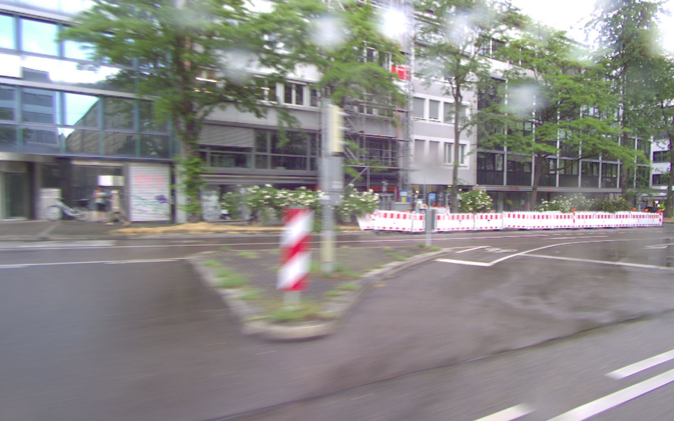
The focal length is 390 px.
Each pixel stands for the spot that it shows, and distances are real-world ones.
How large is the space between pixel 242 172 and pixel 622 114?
30.8 meters

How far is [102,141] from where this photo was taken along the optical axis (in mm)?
19884

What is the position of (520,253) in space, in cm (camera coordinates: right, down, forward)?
(570, 129, 1189)

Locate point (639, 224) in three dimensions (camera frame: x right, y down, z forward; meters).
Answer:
(23.99, 1.07, 29.94)

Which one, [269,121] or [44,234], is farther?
[269,121]

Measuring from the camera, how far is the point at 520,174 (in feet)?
119

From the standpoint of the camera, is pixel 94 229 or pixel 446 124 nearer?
pixel 94 229

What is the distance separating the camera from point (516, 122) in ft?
80.7

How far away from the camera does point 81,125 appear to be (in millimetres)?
19461

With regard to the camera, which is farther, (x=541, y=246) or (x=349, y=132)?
(x=349, y=132)

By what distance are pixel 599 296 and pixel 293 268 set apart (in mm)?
5368

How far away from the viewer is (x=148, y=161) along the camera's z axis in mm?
21159

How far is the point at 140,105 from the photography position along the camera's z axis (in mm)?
20532

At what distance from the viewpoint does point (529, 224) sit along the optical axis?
24.9 meters

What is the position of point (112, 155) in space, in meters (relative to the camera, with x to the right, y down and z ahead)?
(-11.17, -2.64, 20.09)

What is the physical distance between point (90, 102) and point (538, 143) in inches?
1072

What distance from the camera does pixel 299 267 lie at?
4.99 metres

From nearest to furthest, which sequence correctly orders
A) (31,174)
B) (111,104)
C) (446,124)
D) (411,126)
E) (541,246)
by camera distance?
(541,246) < (31,174) < (111,104) < (411,126) < (446,124)

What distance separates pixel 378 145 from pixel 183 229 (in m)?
20.2

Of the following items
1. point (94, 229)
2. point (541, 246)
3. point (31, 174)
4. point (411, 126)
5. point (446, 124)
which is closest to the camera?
point (541, 246)

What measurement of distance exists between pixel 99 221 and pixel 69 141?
12.7ft

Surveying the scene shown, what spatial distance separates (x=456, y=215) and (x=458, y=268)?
13.9 m

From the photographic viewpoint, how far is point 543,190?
3887cm
